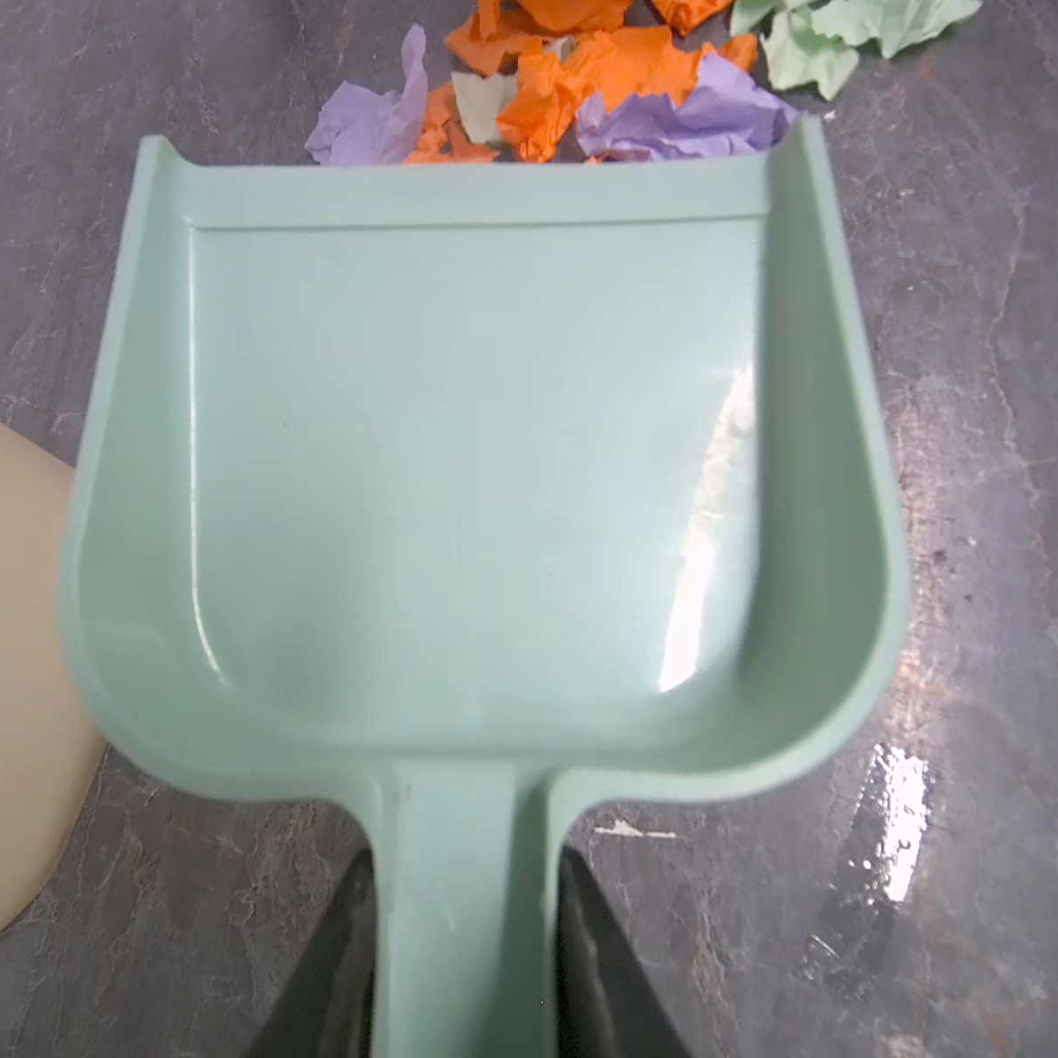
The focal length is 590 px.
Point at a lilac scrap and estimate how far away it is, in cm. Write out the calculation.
Pixel: (732, 119)
Edges: (578, 112), (785, 102)
Apparent size = √((785 − 578)² + (112 − 102)²) = 207 px
Real size ≈ 9.2 cm
Depth = focal length × real size ÷ apparent size = 590 × 9.2 ÷ 207 = 26.2 cm
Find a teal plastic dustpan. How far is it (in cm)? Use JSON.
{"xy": [485, 545], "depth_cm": 12.5}
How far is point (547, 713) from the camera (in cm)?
11.9
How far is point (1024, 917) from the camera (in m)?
0.169
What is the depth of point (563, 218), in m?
0.133
